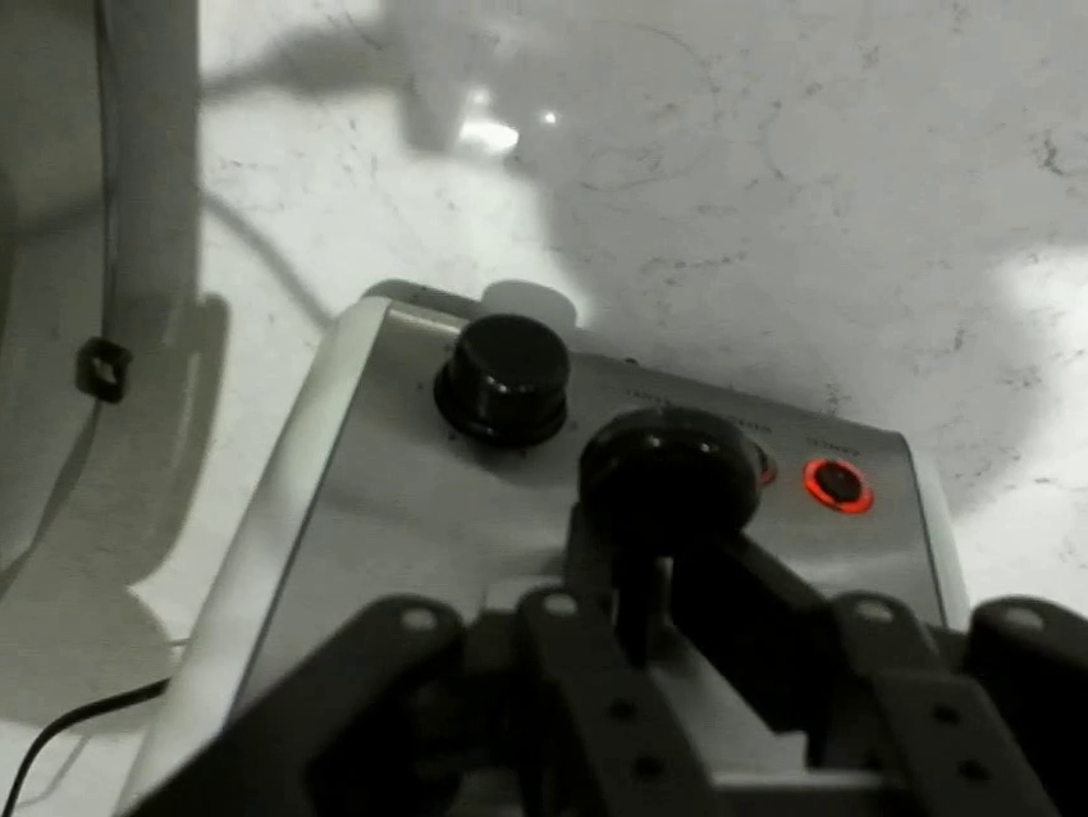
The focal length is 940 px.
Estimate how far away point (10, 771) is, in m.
0.55
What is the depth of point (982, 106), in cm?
19.7
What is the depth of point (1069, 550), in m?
0.28
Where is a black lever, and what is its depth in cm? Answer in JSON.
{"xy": [670, 480], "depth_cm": 16.6}
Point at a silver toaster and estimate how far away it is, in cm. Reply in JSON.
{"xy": [405, 512], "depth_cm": 18.5}
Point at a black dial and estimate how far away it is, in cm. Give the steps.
Location: (503, 379)
Endpoints: (479, 441), (538, 321)
Size in pixels = √((538 - 479)² + (441 - 321)²) = 134 px
Actual size ≈ 2.9 cm
Depth = focal length × actual size / size in pixels = 940 × 2.9 / 134 = 20.3 cm
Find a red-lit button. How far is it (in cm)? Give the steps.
Location: (839, 485)
Endpoints: (803, 471), (873, 498)
Size in pixels = √((873 - 803)² + (498 - 471)²) = 75 px
Actual size ≈ 1.7 cm
Depth = focal length × actual size / size in pixels = 940 × 1.7 / 75 = 21.3 cm
